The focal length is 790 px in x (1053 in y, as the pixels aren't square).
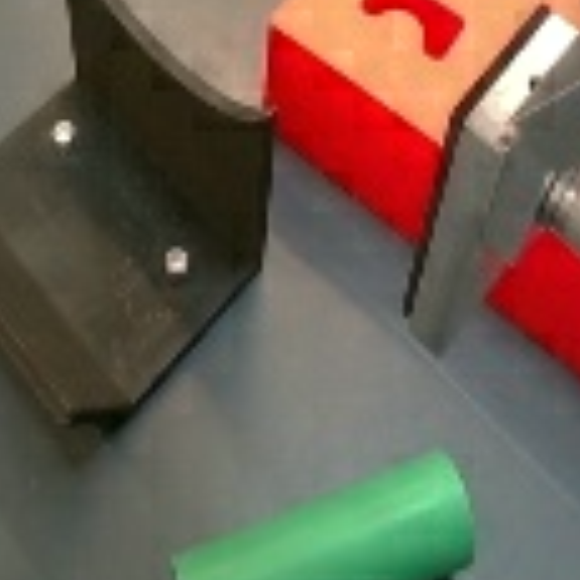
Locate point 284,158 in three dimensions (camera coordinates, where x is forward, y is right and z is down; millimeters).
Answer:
(371, -3, -46)

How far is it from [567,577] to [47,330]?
0.675 feet

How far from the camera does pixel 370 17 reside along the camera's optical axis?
1.131ft

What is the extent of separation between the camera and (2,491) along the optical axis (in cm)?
28.9

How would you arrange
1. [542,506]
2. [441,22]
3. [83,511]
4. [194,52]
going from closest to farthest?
[83,511] → [542,506] → [441,22] → [194,52]

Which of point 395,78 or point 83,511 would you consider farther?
point 395,78

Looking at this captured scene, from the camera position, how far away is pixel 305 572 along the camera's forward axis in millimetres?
259

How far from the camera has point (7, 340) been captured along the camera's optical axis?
10.87 inches

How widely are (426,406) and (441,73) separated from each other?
0.10 metres

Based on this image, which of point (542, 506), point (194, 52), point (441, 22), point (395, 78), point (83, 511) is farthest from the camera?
point (194, 52)

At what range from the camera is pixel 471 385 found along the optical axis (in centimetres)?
32.9

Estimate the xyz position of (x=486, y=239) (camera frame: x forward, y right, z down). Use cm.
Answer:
(12.2, 2.9, -0.6)

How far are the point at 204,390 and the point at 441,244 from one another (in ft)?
0.66

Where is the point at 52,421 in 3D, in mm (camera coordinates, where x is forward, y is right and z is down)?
(303, -93, 39)

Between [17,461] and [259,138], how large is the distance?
0.427 ft

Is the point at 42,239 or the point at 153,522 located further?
the point at 42,239

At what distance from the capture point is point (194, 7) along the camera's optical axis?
410 mm

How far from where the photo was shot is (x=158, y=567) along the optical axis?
284mm

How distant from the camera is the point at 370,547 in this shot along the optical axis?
0.868 feet

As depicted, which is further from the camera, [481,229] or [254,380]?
[254,380]

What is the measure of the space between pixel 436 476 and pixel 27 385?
0.16 m

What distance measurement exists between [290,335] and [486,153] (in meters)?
0.22

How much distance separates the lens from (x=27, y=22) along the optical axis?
393 millimetres
